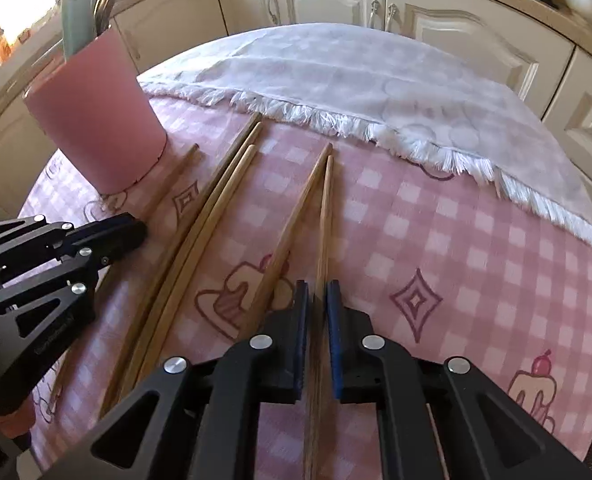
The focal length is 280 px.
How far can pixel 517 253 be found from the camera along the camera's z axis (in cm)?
11.9

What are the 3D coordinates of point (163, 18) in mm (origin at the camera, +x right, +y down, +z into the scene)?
(-543, -836, 720)

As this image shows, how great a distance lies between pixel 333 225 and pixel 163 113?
0.647 ft

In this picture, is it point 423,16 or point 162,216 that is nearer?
point 162,216

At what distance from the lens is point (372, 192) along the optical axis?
0.150 meters

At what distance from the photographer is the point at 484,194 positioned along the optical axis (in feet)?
0.453

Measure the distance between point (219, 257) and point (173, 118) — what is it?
0.494 feet

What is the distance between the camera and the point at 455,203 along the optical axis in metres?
0.139

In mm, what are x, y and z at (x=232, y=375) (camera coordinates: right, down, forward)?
(-17, 36, 65)

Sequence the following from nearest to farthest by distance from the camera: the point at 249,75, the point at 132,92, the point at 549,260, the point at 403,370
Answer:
the point at 403,370, the point at 549,260, the point at 132,92, the point at 249,75

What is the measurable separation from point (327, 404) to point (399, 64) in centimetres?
26.5

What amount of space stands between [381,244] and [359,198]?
30mm

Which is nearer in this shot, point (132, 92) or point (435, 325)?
point (435, 325)

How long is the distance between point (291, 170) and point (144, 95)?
0.131 meters

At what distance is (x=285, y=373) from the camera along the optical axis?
0.233ft

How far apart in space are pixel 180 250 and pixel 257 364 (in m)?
0.097

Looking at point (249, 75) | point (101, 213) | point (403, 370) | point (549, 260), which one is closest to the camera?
point (403, 370)

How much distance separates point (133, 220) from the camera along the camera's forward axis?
0.152 metres

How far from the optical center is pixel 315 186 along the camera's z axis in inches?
6.14

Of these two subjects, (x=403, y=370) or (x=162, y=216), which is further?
(x=162, y=216)

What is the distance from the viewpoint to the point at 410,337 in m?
0.113

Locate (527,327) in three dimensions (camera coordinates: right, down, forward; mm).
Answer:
(117, 48, 101)

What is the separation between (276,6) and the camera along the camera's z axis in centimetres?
65.1
